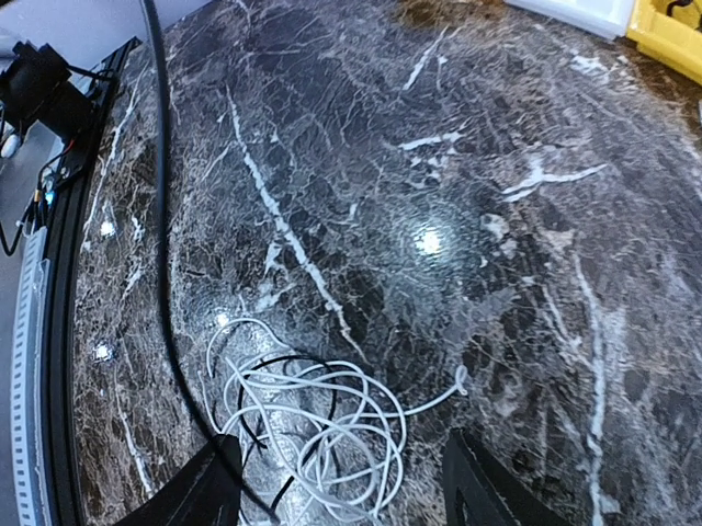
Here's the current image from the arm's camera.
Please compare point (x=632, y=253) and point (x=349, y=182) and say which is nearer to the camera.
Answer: point (x=632, y=253)
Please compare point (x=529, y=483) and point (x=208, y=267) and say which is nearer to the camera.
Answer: point (x=529, y=483)
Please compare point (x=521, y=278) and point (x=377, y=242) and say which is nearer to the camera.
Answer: point (x=521, y=278)
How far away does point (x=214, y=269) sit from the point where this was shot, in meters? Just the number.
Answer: 0.236
